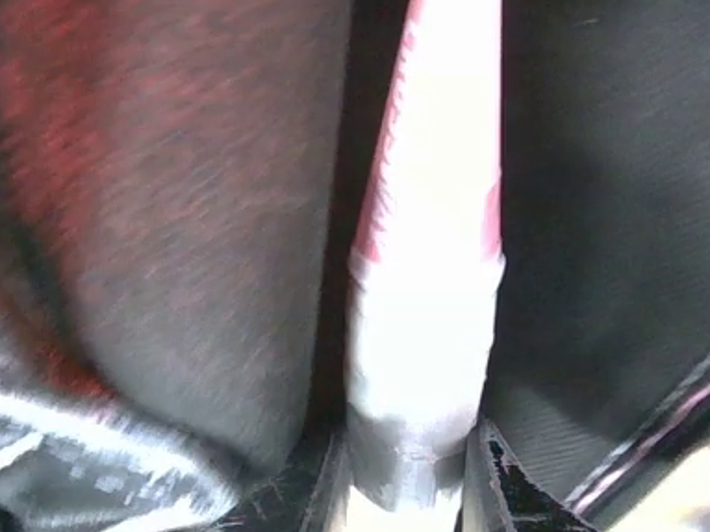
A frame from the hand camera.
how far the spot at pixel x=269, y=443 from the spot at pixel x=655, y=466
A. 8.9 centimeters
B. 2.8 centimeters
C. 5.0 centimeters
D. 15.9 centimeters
A. 8.9 centimeters
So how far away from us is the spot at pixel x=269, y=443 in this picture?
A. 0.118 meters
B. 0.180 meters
A. 0.118 meters
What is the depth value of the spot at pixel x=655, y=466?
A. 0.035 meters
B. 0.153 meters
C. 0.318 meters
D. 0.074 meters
B. 0.153 meters
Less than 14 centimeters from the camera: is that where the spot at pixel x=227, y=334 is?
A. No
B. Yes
B. Yes
